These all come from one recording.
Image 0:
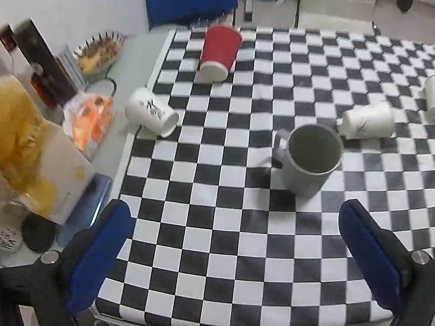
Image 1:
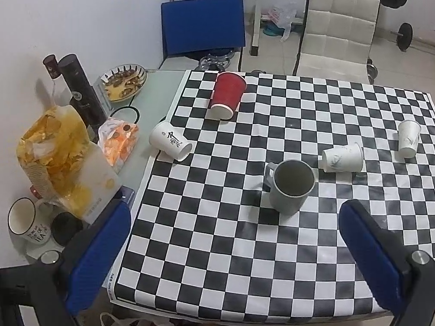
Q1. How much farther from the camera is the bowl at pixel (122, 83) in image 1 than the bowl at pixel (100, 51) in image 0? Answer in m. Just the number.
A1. 0.157

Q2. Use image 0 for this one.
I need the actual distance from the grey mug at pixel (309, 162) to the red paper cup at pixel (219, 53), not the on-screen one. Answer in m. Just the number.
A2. 0.297

